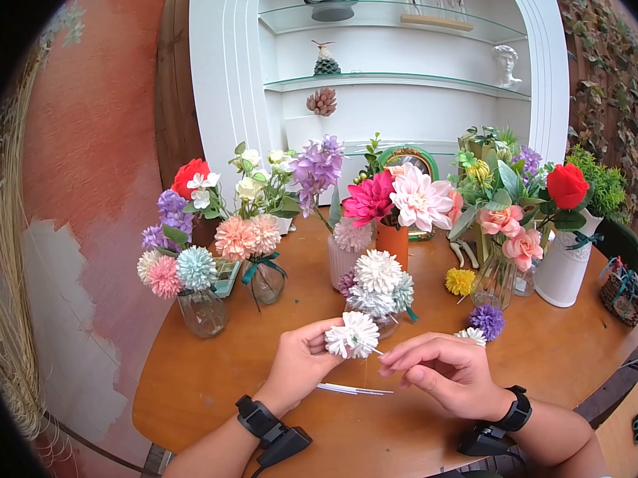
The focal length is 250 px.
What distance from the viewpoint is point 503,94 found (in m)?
0.521

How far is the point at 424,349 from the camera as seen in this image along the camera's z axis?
0.175 m

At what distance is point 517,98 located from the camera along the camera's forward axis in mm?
504

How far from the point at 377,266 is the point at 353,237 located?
0.287 ft

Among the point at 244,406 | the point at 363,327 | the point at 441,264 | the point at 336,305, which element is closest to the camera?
the point at 244,406

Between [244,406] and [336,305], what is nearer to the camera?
[244,406]

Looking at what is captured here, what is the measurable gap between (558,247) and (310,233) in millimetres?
617

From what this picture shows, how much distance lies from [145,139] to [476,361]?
1.038 meters

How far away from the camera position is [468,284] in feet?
1.278

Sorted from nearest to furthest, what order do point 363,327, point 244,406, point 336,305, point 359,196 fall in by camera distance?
point 244,406 < point 363,327 < point 359,196 < point 336,305

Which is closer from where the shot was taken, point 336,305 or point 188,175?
point 188,175

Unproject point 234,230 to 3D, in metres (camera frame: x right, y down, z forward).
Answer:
(-0.124, -0.014, 0.344)

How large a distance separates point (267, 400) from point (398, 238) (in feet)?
1.040

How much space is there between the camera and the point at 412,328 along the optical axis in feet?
1.218

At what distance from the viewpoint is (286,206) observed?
0.388 m

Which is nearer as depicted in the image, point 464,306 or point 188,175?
point 188,175

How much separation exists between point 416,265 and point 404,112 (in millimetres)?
448

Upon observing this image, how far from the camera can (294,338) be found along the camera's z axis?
10.58 inches

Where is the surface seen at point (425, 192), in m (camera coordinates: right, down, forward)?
(0.150, -0.067, 0.320)

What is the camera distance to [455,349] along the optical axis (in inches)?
6.58

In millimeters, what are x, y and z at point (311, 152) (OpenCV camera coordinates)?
(-11, -120, 324)

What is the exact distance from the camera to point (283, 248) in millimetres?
654

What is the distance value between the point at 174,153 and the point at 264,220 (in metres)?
0.720
